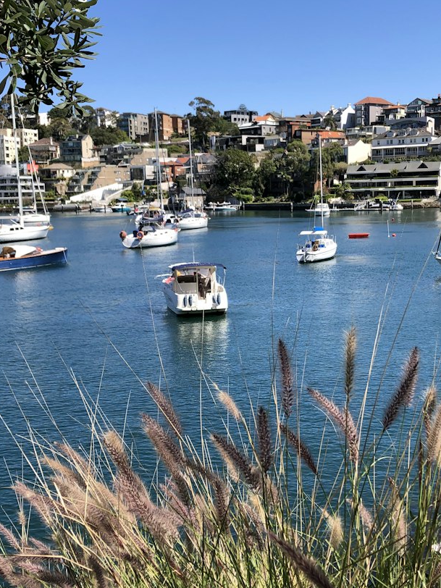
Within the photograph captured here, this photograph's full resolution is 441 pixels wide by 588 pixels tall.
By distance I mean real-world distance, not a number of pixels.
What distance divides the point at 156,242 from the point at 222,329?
99.0 ft

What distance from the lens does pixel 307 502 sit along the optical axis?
4.20 metres

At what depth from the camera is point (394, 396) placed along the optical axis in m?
2.30

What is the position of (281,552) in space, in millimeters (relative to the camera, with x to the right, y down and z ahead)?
(166, 707, 1984)

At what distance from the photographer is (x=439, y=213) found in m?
77.3

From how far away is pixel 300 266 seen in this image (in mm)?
38629

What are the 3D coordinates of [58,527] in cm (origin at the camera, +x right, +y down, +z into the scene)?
(-58, 84, 264)

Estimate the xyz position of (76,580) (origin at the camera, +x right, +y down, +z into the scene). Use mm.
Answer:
(-460, 916, 2340)

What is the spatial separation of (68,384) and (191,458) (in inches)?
533

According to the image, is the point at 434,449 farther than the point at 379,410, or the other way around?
the point at 379,410

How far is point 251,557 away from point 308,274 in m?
33.0

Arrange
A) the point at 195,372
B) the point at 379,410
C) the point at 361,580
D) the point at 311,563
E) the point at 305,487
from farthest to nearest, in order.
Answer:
the point at 195,372 → the point at 379,410 → the point at 305,487 → the point at 361,580 → the point at 311,563

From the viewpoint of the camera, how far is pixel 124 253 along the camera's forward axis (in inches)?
1973

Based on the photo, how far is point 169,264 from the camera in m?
41.5

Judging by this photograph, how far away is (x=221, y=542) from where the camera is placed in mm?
2373

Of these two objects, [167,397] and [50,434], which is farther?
[50,434]

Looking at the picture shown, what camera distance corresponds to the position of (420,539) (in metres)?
2.17

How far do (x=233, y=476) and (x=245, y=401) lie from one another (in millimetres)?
10306

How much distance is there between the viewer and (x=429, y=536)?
82.6 inches

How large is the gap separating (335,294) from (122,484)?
1050 inches

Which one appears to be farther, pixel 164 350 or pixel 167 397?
pixel 164 350

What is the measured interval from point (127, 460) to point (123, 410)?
1140 cm

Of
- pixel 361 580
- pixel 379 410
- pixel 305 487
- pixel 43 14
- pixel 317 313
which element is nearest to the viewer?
pixel 361 580
